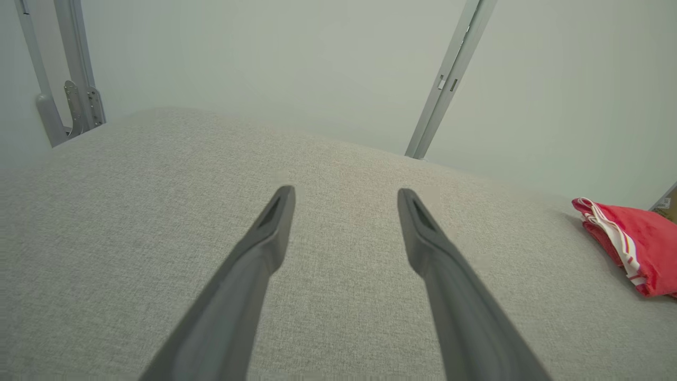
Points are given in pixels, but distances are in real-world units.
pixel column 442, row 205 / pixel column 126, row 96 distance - 33.4 inches
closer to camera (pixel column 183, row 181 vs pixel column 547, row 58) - pixel column 183, row 181
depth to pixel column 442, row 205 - 14.1 inches
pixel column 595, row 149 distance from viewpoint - 30.8 inches
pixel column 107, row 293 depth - 6.8 inches
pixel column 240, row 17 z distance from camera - 23.4 inches
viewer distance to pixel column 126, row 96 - 27.3 inches
